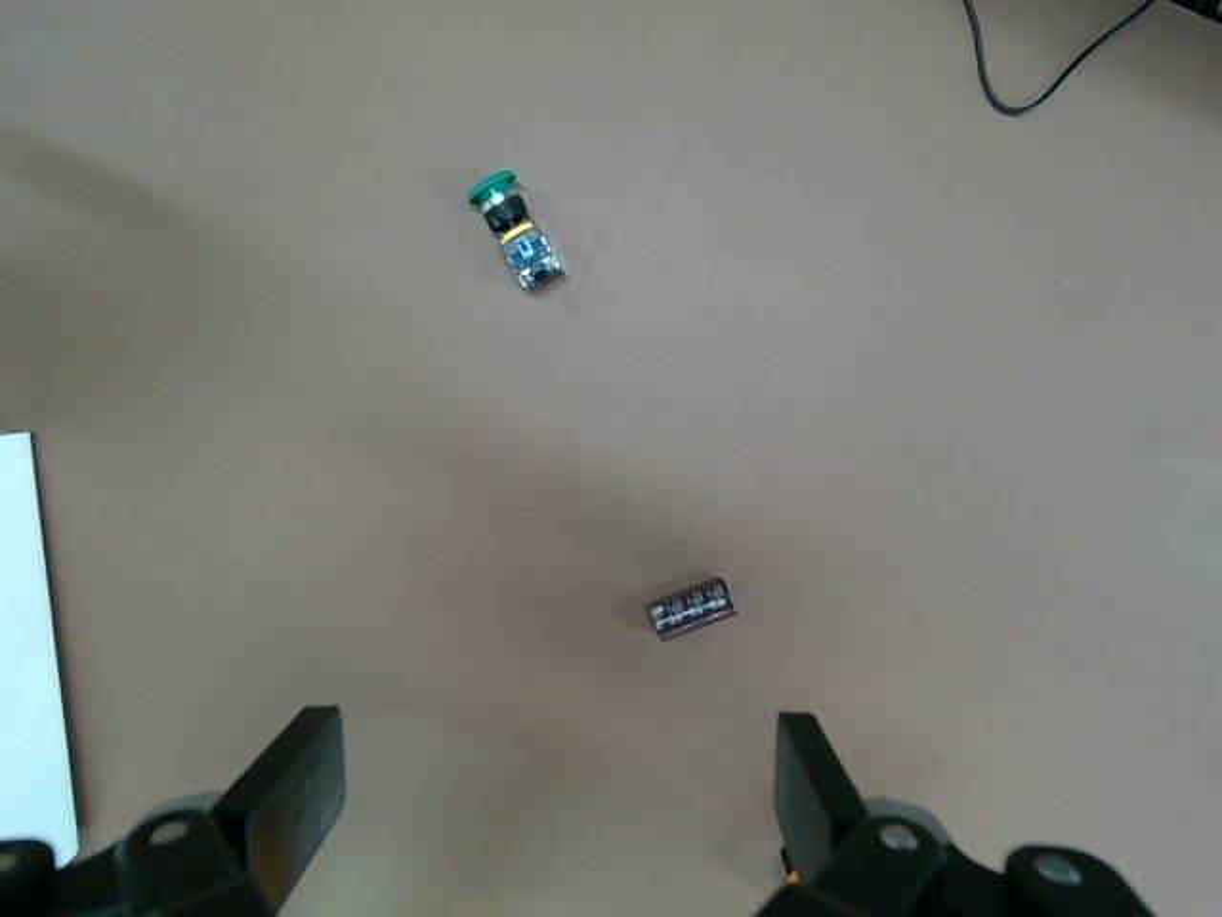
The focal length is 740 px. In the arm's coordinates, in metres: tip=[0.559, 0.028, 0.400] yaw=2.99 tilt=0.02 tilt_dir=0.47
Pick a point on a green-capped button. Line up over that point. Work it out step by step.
Green-capped button: pixel (510, 230)
Where the gripper would land: (604, 472)
Gap right in the picture ~ -0.062 m
Gap up in the picture ~ 0.175 m
Picture right, in the arm's axes = (cos(yaw), sin(yaw)) = (cos(2.99), sin(2.99)) = (-0.989, 0.151)
Picture up, in the arm's axes = (-sin(yaw), cos(yaw)) = (-0.151, -0.989)
Move = gap right * picture right + gap up * picture up = -0.062 * (-0.989, 0.151) + 0.175 * (-0.151, -0.989) = (0.035, -0.182) m
Target = tip + move = (0.559, 0.028) + (0.035, -0.182) = (0.594, -0.154) m
Distance to move = sqrt(0.035**2 + (-0.182)**2) = 0.185 m
Lined up to begin with (within 0.02 m)? 0.185 >= 0.02, so no
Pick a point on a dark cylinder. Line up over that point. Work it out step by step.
Dark cylinder: pixel (692, 608)
Where the gripper would land: (604, 472)
Gap right in the picture ~ 0.064 m
Gap up in the picture ~ -0.101 m
Picture right, in the arm's axes = (cos(yaw), sin(yaw)) = (cos(2.99), sin(2.99)) = (-0.989, 0.151)
Picture up, in the arm's axes = (-sin(yaw), cos(yaw)) = (-0.151, -0.989)
Move = gap right * picture right + gap up * picture up = 0.064 * (-0.989, 0.151) + (-0.101) * (-0.151, -0.989) = (-0.048, 0.110) m
Target = tip + move = (0.559, 0.028) + (-0.048, 0.110) = (0.511, 0.138) m
Distance to move = sqrt((-0.048)**2 + 0.110**2) = 0.120 m
Lined up to begin with (within 0.02 m)? 0.120 >= 0.02, so no
